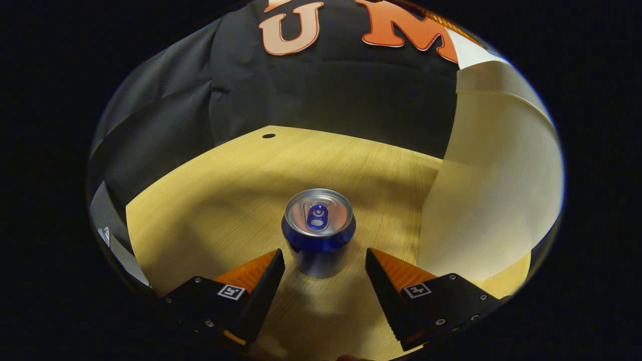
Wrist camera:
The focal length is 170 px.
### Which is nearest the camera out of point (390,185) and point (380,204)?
Point (380,204)

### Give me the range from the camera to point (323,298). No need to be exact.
149 mm

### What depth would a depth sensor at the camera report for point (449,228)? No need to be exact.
127 mm

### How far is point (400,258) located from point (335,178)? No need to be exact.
228 mm

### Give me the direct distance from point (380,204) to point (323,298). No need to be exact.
207 mm

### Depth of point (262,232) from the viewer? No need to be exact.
230 mm

